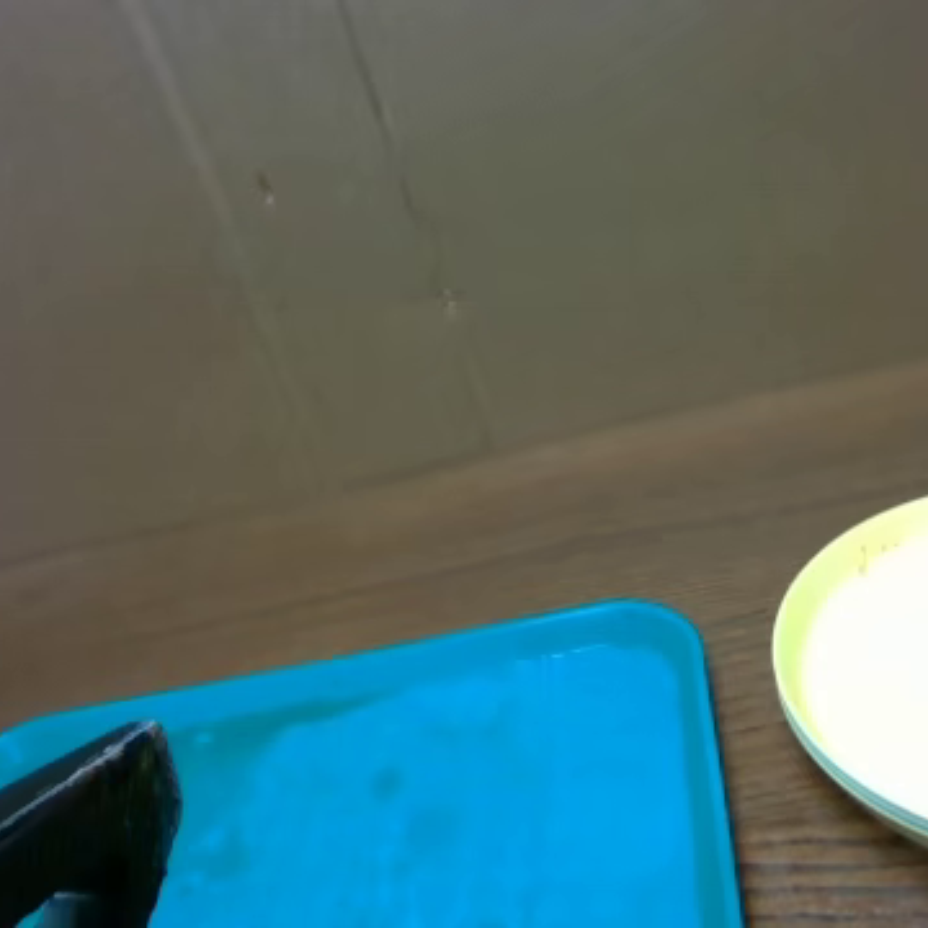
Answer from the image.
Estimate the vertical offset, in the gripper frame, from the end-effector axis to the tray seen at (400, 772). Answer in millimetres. 202 millimetres down
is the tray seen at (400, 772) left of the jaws yes
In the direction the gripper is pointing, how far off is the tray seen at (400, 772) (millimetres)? 201 millimetres
